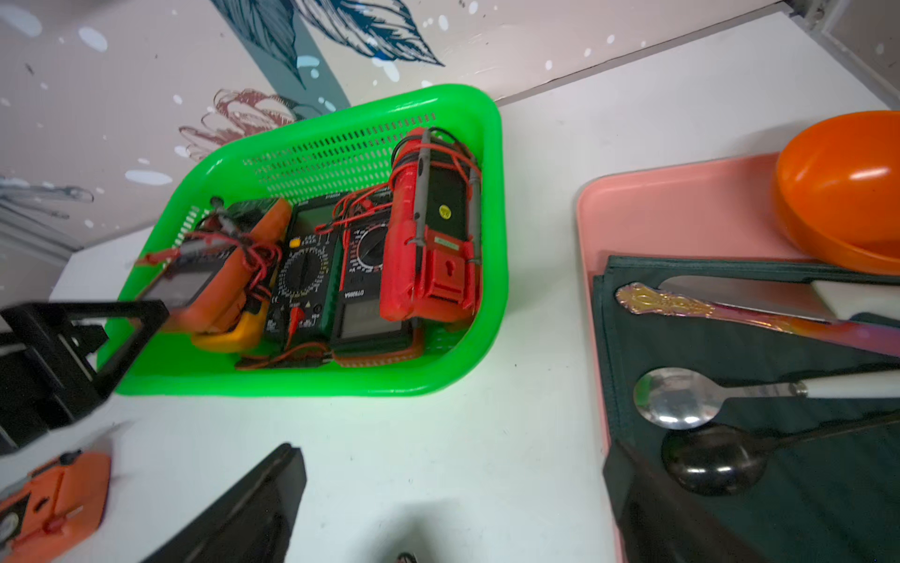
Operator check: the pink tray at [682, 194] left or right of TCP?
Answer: right
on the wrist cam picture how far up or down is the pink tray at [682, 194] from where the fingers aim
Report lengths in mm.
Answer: up 23 millimeters
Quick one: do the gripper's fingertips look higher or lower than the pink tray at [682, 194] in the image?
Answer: lower
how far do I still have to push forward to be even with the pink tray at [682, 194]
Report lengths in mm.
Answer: 231 millimeters
